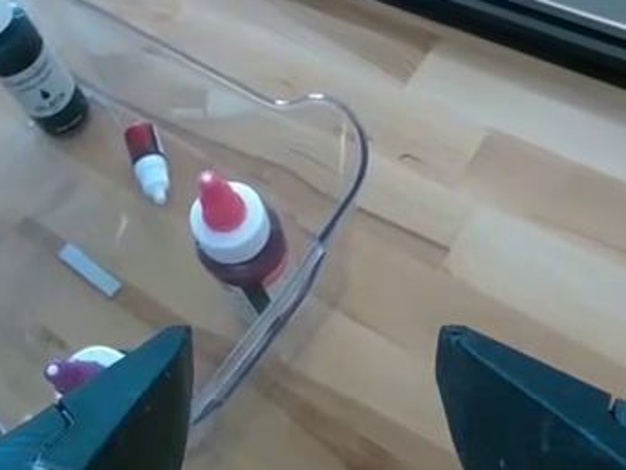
If a pointer moved straight across the picture from right to left, would it pass the small red-and-white bottle at pixel (147, 161) before the taller dark bottle at pixel (11, 50)? Answer in JSON.
Answer: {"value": "yes"}
Seen from the reverse side of a transparent slide of this photo, which side of the small red-and-white bottle at pixel (147, 161) is the taller dark bottle at pixel (11, 50) on: right or left? Answer in JSON.
Answer: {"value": "right"}
Suppose the small red-and-white bottle at pixel (147, 161) and the red-capped bottle at pixel (231, 231) were shifted, keeping their distances from the camera, so it looked straight through both. Which would be in front, the small red-and-white bottle at pixel (147, 161) or the red-capped bottle at pixel (231, 231)? Answer in JSON.
Answer: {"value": "the red-capped bottle"}
If the photo were flipped upside down, which of the red-capped bottle at pixel (231, 231) or the taller dark bottle at pixel (11, 50) would end up nearer the bottom edge? Answer in JSON.
Answer: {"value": "the taller dark bottle"}
